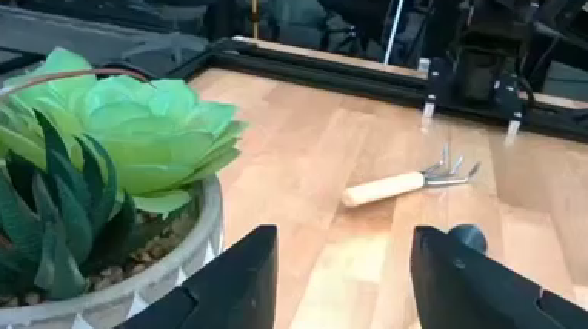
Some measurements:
The potted plant at (31, 186): nearer than 1.8 in to the end effector's fingertips? (yes/no) -> no
